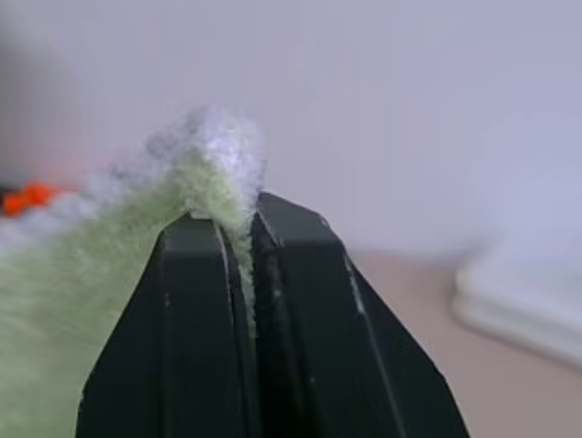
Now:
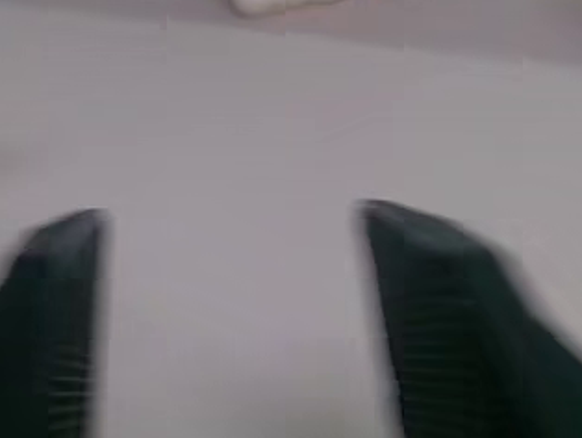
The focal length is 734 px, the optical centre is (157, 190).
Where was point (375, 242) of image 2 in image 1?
on the gripper
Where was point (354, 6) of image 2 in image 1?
out of view
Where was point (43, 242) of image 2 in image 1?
on the gripper
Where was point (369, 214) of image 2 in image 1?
on the gripper
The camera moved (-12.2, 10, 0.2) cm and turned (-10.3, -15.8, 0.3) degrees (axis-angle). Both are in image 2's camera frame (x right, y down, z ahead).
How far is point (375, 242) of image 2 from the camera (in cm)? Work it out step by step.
In image 1: it moves with the camera, so can't triangulate
Depth by eye ≈ 10.0 cm
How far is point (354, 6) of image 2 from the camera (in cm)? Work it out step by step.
In image 1: out of view, so can't triangulate
Depth by eye ≈ 52.4 cm
